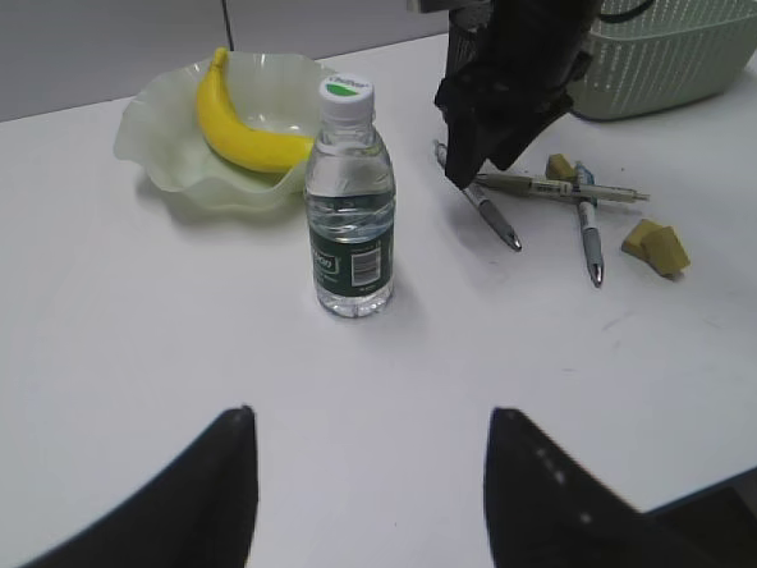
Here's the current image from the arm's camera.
Reading the image from its left edge, does the bottle at (348, 179) come later than the dull yellow eraser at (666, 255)?
[a] yes [b] no

b

To set a block down between the dull yellow eraser and the bottle at (348, 179) in the image, which side of the dull yellow eraser should it go on, right or left?
[a] left [b] right

a

